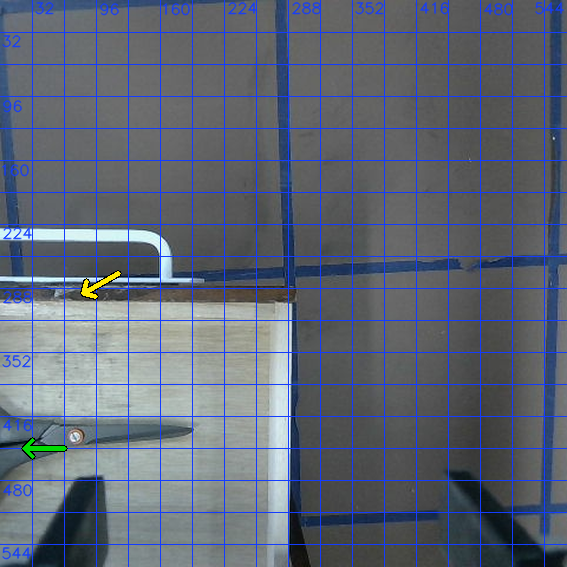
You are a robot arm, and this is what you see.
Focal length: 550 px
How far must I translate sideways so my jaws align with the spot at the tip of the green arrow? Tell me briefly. About 153 mm left.
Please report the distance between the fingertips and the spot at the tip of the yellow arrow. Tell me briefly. Approximately 192 mm.
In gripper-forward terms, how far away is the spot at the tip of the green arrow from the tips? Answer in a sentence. That'd be 212 mm.
